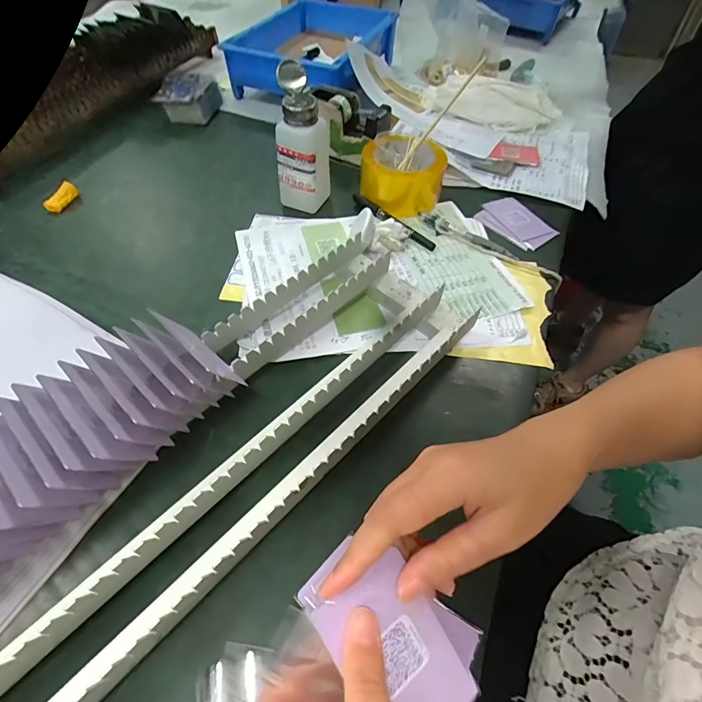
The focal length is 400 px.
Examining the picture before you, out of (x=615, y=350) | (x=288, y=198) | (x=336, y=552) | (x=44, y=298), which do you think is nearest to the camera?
(x=336, y=552)

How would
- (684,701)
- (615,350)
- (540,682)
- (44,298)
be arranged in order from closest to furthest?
(684,701) → (540,682) → (44,298) → (615,350)

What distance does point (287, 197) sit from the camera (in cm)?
51.4

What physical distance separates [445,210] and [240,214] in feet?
0.888

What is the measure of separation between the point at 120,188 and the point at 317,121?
29.5 cm

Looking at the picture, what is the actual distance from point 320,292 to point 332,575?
297 mm

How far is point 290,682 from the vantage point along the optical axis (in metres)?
0.177

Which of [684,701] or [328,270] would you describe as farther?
[328,270]

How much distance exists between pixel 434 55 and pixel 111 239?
632 millimetres

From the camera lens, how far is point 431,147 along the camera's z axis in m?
0.496

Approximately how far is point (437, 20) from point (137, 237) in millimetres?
692

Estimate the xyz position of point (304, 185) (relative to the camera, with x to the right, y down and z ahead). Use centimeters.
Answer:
(-5.8, -20.4, 49.0)

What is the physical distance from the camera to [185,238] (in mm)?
484

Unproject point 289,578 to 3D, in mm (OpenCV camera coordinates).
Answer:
(-44, 163, 284)

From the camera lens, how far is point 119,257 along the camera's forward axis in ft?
1.513

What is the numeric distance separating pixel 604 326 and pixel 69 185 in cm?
111.8

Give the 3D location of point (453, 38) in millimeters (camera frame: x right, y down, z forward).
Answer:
(183, -559, 710)

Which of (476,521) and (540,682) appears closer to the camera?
(476,521)

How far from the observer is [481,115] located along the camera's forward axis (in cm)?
64.6

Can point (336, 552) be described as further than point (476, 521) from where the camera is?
Yes

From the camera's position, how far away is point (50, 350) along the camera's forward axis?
0.358 m

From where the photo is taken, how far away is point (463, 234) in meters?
0.493

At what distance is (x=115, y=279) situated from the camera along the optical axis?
17.38 inches
